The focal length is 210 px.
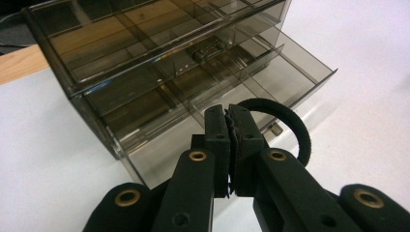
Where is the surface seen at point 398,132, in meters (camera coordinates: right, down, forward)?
(0.234, 0.020, 0.252)

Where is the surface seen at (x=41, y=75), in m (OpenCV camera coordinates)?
(-0.220, -0.054, 0.279)

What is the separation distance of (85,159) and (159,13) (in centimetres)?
18.3

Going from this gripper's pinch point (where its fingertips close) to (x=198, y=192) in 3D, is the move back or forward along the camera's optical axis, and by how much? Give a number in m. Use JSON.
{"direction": "back", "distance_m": 0.057}

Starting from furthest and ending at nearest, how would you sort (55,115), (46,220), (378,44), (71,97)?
(378,44) → (55,115) → (46,220) → (71,97)

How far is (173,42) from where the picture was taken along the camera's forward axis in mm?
170

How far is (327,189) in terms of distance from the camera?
212 millimetres

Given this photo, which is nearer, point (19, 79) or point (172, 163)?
point (172, 163)

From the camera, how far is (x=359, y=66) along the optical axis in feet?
1.030

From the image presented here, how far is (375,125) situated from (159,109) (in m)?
0.261

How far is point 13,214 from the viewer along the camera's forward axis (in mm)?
189

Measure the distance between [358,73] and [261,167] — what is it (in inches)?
12.65

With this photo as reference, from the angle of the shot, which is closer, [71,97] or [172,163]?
[71,97]

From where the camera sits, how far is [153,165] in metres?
0.219

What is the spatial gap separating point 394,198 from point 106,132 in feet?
0.928

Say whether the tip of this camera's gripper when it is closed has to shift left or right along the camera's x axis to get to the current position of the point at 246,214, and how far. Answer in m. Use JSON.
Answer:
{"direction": "right", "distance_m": 0.029}

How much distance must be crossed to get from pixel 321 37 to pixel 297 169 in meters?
0.363

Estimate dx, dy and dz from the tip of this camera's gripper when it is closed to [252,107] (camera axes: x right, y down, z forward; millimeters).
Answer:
(18, -12, 9)

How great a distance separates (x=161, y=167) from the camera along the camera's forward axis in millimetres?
218

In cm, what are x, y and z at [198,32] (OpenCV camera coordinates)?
(-0.5, -7.1, 17.8)

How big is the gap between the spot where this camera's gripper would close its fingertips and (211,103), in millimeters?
150

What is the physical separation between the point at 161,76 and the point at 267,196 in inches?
5.46

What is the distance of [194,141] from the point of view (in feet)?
0.293

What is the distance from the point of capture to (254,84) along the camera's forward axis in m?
0.286

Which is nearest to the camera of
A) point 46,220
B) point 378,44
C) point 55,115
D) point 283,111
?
point 283,111

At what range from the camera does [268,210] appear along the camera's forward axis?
7.0 cm

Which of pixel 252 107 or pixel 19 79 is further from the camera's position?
pixel 19 79
